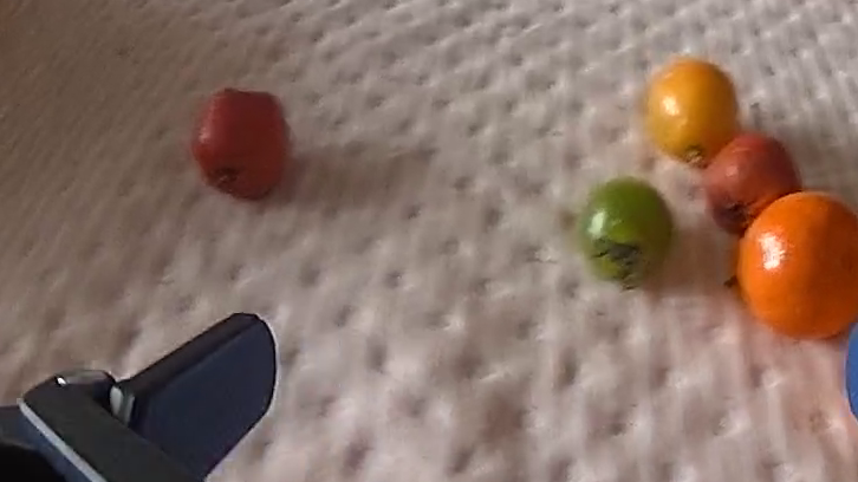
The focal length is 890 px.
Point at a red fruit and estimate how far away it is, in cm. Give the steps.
Pixel: (240, 148)
Opposite edges: (234, 195), (246, 92)
Size in pixels = √((246 - 234)² + (195 - 92)²) = 104 px
True size ≈ 3.4 cm
Depth = focal length × true size / size in pixels = 890 × 3.4 / 104 = 29.1 cm
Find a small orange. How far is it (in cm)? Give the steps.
Pixel: (804, 260)
Opposite edges: (806, 191), (806, 338)
Size in pixels = 338 - 191 = 147 px
True size ≈ 3.9 cm
Depth = focal length × true size / size in pixels = 890 × 3.9 / 147 = 23.6 cm
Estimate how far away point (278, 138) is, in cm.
27.5
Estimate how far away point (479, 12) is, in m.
0.380
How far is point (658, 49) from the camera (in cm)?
35.7
